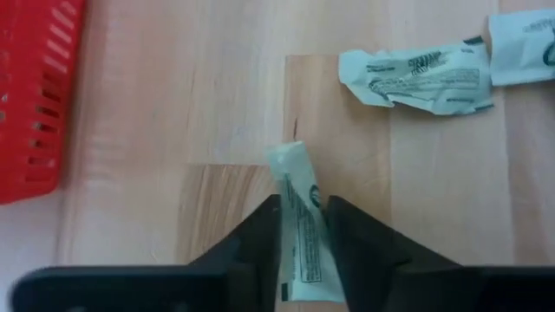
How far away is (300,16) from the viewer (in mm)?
123

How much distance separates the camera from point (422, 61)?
0.11 metres

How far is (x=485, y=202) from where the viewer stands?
0.344 ft

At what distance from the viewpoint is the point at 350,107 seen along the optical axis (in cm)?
11.5

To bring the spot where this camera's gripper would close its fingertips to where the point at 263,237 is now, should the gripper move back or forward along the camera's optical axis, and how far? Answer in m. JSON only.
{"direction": "back", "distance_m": 0.039}

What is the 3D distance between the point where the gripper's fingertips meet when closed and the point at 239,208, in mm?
27

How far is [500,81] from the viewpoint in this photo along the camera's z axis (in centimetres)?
10.5

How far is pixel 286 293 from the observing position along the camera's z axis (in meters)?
0.11

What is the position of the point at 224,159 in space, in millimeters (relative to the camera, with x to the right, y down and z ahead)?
(-23, 0, 118)

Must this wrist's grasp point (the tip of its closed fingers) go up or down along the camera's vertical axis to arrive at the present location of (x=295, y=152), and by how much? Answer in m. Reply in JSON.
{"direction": "up", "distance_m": 0.022}

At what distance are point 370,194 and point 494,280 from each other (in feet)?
0.25

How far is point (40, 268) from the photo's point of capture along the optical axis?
0.399 ft

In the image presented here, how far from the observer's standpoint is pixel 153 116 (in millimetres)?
125

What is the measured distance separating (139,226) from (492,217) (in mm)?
140

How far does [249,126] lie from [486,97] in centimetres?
9.4

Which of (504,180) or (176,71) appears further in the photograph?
(176,71)

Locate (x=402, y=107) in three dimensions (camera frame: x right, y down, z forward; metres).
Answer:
(0.049, -0.021, 0.113)

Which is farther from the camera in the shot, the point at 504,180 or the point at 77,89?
the point at 77,89

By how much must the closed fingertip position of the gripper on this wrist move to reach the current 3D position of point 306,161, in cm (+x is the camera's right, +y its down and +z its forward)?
(0.1, -1.8, 0.4)

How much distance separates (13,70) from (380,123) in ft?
0.45

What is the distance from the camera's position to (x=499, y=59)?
0.10 metres

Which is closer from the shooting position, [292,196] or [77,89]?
[292,196]

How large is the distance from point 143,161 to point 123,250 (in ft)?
0.13

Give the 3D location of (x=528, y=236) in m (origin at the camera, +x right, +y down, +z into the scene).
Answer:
(0.091, 0.028, 0.102)

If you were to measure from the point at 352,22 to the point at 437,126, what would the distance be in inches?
2.22
